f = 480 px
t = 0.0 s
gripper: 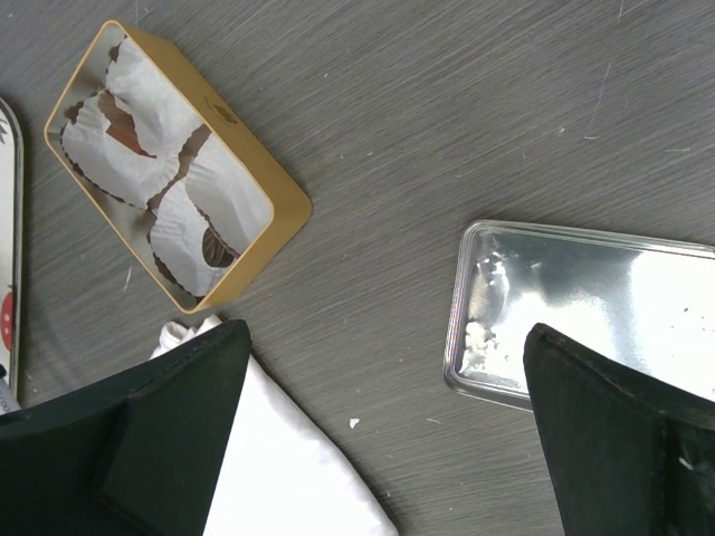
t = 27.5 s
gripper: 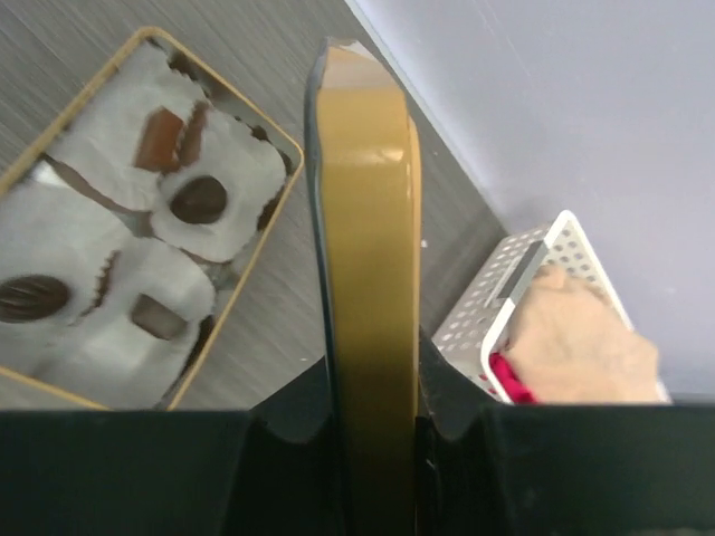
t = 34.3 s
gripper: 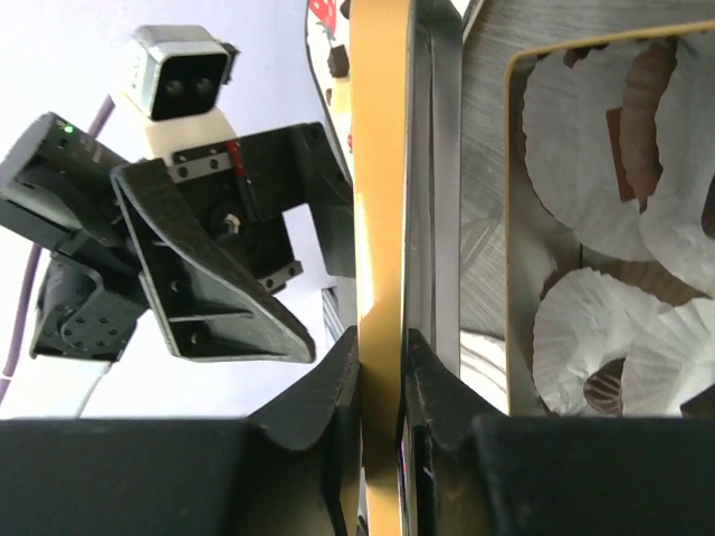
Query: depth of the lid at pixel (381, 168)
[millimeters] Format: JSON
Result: {"value_mm": 93}
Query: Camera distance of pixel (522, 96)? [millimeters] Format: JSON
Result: {"value_mm": 196}
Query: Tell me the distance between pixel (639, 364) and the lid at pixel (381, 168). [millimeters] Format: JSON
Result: {"value_mm": 160}
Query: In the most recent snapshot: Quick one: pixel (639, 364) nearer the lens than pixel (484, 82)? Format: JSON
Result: {"value": true}
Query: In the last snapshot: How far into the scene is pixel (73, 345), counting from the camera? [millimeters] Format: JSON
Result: {"value_mm": 352}
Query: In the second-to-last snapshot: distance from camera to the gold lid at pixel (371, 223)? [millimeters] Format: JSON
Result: {"value_mm": 60}
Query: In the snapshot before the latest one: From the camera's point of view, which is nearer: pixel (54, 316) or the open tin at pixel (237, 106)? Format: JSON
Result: {"value": "pixel (54, 316)"}
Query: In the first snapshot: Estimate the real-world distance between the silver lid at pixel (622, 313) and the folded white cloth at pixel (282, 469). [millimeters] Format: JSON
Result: {"value_mm": 278}
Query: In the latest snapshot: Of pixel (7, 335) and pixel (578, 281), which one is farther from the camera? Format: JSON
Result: {"value": "pixel (7, 335)"}
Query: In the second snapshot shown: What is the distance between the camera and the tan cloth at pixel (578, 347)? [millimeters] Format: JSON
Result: {"value_mm": 418}
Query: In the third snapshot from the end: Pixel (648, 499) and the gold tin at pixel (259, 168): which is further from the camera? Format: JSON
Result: {"value": "gold tin at pixel (259, 168)"}
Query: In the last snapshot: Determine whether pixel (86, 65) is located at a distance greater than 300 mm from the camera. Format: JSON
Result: {"value": true}
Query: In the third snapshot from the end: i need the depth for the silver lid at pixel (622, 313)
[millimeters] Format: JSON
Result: {"value_mm": 290}
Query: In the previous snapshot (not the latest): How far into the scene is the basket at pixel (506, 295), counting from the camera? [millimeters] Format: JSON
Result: {"value_mm": 387}
